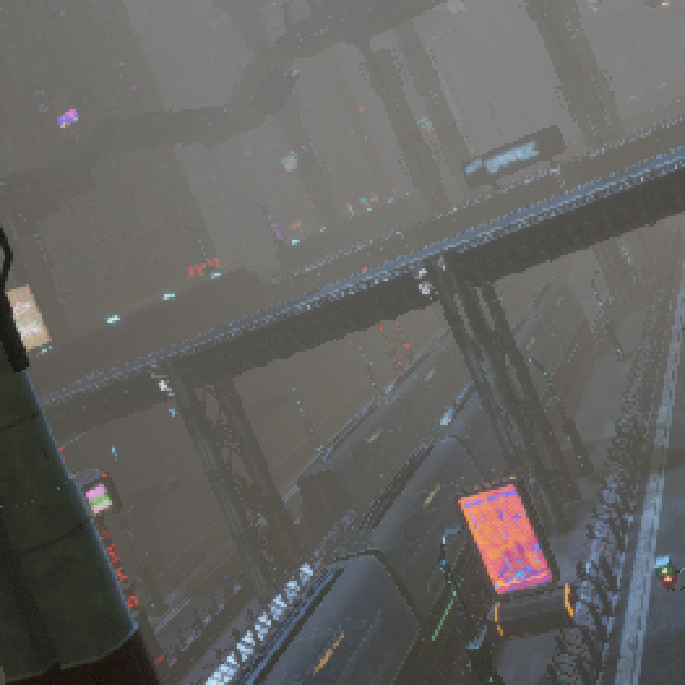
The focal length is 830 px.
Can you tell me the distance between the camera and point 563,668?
2517 centimetres

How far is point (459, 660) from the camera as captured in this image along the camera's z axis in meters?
27.2

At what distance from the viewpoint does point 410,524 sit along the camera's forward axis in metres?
30.4

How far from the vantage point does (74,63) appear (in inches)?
2859

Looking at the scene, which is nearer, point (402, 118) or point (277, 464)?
point (277, 464)

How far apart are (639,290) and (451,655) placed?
4095cm

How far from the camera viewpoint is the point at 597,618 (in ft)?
86.1

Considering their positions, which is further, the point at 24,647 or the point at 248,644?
the point at 248,644

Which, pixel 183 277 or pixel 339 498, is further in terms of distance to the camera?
pixel 183 277

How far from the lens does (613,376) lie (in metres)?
48.6

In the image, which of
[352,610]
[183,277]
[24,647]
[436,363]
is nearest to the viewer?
[24,647]

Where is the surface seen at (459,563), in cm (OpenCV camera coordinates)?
(431, 741, 3119)

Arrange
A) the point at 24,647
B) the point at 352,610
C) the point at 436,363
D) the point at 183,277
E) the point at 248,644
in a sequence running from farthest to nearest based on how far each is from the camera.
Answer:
the point at 183,277, the point at 436,363, the point at 248,644, the point at 352,610, the point at 24,647

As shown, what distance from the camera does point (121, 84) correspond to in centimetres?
7694

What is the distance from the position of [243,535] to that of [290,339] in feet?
31.7

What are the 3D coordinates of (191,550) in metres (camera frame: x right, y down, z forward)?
(-8.37, 11.50, 54.75)

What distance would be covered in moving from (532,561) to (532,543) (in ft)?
3.20

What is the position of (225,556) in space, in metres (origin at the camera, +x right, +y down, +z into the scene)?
(-5.98, 11.07, 50.99)

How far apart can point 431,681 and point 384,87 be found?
54.9 m

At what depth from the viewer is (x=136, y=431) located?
181 feet

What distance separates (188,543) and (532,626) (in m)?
31.8

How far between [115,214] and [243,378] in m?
19.7

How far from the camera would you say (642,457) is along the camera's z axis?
1441 inches
